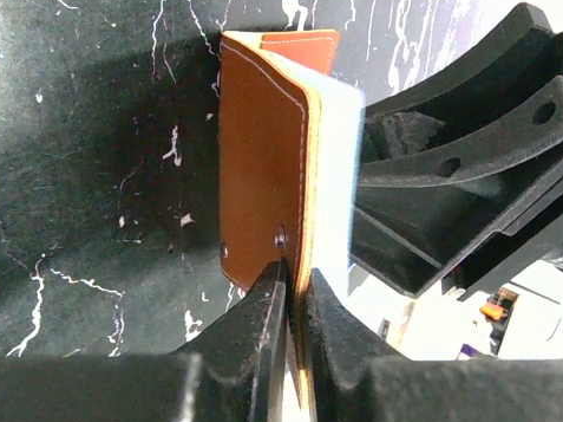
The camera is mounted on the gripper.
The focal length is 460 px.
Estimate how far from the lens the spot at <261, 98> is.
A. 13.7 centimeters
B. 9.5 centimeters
A.
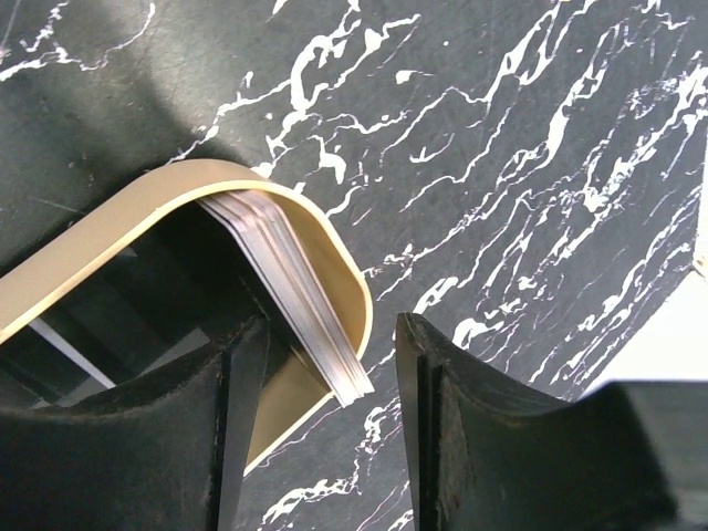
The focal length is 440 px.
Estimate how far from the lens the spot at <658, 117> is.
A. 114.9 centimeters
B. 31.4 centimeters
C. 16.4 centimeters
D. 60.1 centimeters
B.
